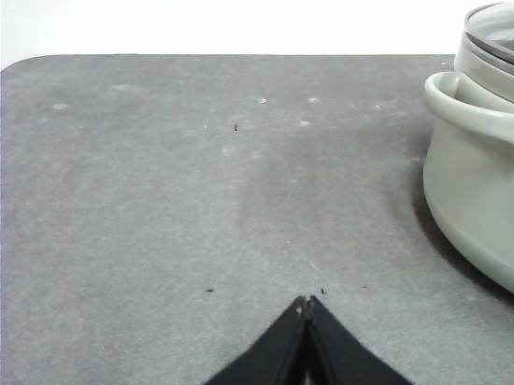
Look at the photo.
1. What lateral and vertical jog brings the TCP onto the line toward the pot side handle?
7.7cm right, 5.1cm up
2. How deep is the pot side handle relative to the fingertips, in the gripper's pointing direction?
9.7cm
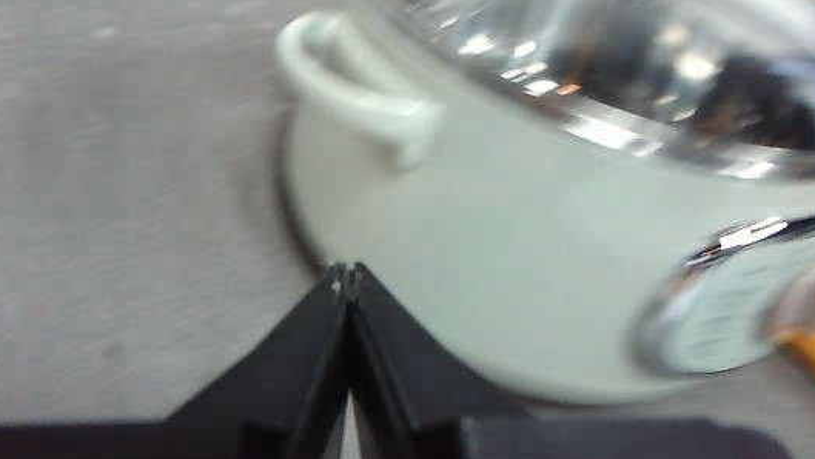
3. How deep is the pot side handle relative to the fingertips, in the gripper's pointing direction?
11.0cm
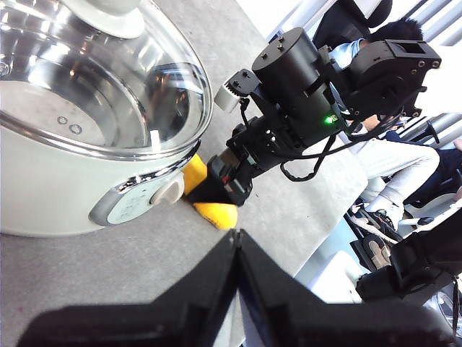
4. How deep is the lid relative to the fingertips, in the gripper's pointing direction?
26.2cm
